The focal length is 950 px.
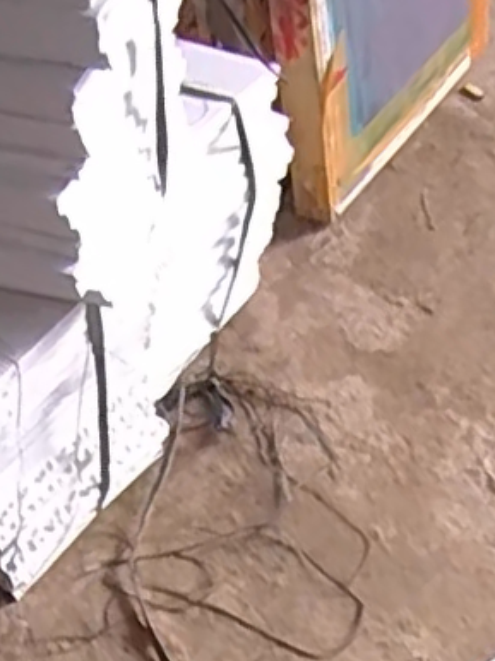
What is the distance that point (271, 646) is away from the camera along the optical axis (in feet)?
2.069

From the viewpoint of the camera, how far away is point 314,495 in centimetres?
70.2

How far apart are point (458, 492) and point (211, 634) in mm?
208

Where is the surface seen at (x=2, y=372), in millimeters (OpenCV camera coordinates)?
(-130, 22, 495)

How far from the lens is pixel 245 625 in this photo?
639 millimetres

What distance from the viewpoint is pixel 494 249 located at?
89.9 centimetres

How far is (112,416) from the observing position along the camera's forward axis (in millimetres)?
644

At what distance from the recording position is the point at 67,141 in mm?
436

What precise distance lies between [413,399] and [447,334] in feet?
0.267

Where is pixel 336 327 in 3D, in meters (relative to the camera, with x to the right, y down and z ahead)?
(0.073, -0.003, 0.823)

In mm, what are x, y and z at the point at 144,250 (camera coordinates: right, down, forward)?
(-66, -51, 598)

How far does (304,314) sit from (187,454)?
0.176 metres

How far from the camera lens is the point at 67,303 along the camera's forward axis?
0.518m

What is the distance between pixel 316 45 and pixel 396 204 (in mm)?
202

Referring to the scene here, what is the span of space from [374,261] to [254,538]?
1.010 ft

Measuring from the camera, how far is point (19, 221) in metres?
0.471

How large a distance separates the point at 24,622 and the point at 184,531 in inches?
4.98

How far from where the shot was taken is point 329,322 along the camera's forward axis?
826mm
